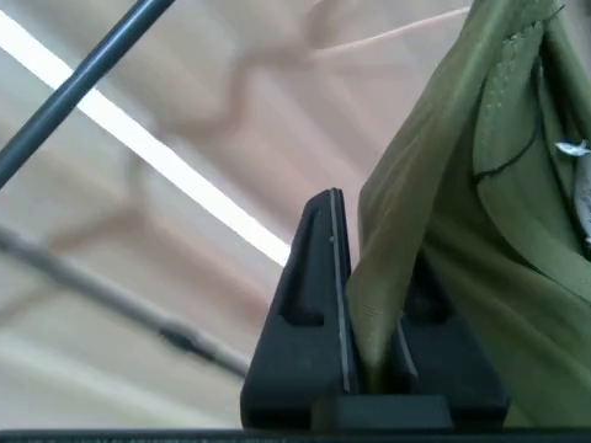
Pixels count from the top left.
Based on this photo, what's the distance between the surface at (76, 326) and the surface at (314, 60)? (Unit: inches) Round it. 24
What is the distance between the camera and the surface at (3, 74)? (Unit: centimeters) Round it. 53
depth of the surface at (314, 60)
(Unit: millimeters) 646
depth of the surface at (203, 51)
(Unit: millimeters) 585
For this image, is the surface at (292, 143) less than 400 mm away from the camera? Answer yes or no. No.
